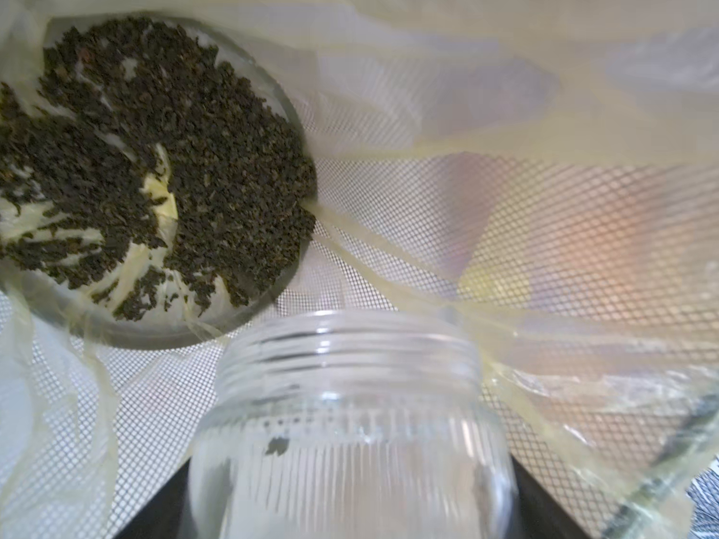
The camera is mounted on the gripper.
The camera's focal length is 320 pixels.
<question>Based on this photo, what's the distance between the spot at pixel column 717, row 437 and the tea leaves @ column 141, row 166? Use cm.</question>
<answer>30.7</answer>
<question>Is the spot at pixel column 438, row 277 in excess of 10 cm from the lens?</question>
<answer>yes</answer>
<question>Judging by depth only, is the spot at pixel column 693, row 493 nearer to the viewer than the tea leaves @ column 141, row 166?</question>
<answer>no</answer>
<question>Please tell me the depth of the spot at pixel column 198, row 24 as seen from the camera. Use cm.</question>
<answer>20.2</answer>
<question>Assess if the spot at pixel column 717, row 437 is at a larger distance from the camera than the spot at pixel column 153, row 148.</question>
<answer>no</answer>
